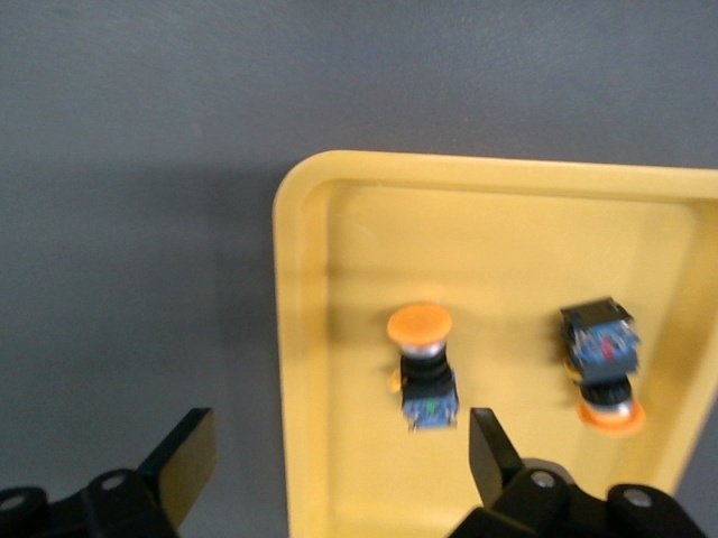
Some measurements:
pixel [558, 342] z-depth: 284 millimeters.
camera range to pixel [67, 259]: 289 millimeters.
the yellow tray at [504, 224] camera depth: 255 millimeters.
camera depth of pixel [443, 70]: 228 millimeters.
d_depth(pixel [63, 351], pixel [306, 132]): 73 millimeters.
lens-to-pixel [66, 350] distance: 318 millimeters.
